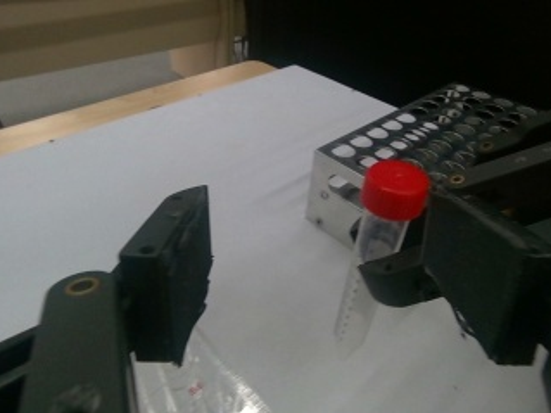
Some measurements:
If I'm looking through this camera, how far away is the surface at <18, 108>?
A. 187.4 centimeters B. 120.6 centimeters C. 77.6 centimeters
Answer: A. 187.4 centimeters
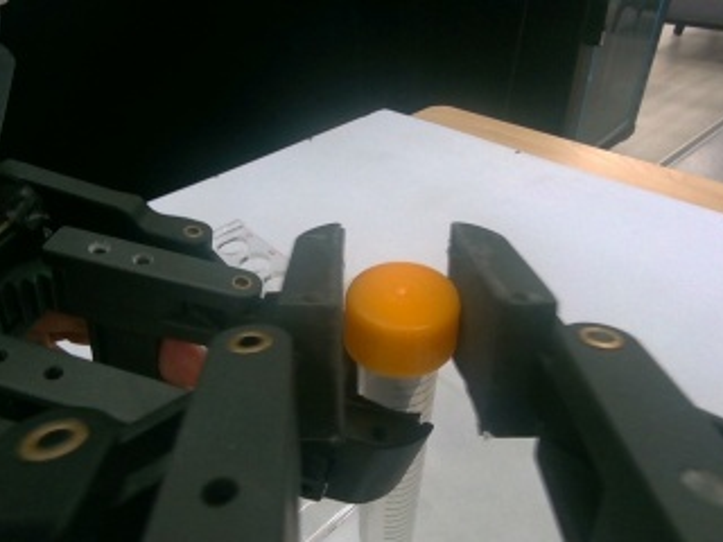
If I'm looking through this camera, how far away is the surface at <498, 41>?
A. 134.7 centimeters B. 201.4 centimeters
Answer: A. 134.7 centimeters
